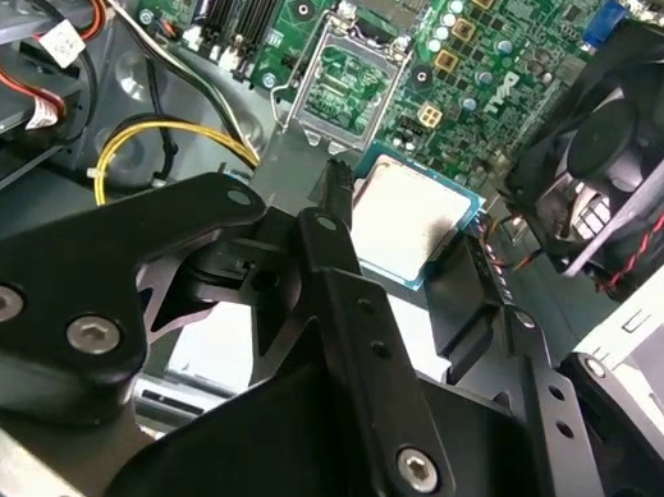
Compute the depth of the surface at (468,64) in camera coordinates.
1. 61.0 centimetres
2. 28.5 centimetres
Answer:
2. 28.5 centimetres
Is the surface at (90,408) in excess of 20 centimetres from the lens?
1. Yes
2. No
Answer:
2. No
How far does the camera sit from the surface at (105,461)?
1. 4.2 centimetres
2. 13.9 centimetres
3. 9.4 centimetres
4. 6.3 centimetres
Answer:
4. 6.3 centimetres
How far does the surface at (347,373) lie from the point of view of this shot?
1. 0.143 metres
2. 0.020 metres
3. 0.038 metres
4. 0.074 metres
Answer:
4. 0.074 metres
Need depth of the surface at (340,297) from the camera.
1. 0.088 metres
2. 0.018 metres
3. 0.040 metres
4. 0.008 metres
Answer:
1. 0.088 metres
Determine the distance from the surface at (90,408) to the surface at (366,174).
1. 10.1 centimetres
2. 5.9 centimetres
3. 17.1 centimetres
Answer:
1. 10.1 centimetres
